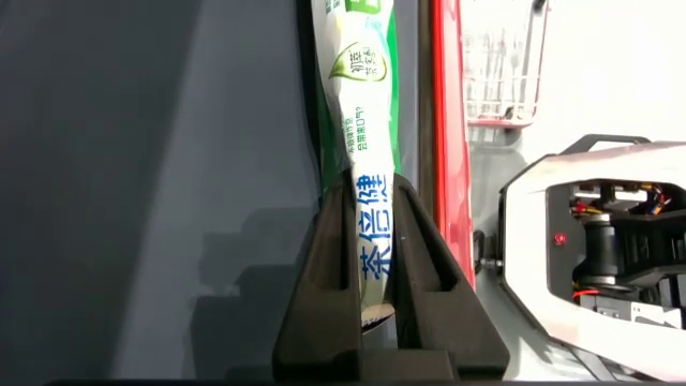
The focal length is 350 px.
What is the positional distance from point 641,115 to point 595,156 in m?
0.400

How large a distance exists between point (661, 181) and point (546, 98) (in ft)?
1.342

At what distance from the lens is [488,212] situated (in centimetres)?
106.1

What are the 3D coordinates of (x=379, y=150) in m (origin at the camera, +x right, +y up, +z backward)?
(0.012, 0.016, -0.111)

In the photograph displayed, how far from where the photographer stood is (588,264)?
78.6 centimetres

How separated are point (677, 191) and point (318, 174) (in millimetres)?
997

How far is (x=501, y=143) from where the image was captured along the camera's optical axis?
1.086 metres

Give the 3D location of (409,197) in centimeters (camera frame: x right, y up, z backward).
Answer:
(2.1, 0.1, -10.7)

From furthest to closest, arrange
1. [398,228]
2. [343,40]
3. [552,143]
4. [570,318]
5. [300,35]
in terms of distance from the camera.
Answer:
1. [552,143]
2. [570,318]
3. [300,35]
4. [343,40]
5. [398,228]

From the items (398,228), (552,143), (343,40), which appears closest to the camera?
(398,228)

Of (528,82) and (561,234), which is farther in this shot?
(528,82)

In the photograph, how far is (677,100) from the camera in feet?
3.396

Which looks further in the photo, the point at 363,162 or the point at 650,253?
the point at 650,253

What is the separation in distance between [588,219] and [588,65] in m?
0.570

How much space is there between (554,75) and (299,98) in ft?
3.912

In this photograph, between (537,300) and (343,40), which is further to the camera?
(537,300)

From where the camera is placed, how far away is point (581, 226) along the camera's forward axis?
79.5 cm

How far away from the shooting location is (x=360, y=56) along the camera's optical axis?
126 millimetres

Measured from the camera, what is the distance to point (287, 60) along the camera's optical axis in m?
0.196

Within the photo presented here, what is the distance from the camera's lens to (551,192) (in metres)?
0.822

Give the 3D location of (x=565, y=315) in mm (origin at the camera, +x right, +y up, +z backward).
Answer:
(485, -247, -755)

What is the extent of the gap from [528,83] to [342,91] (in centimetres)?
119.6

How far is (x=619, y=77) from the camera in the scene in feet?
3.507
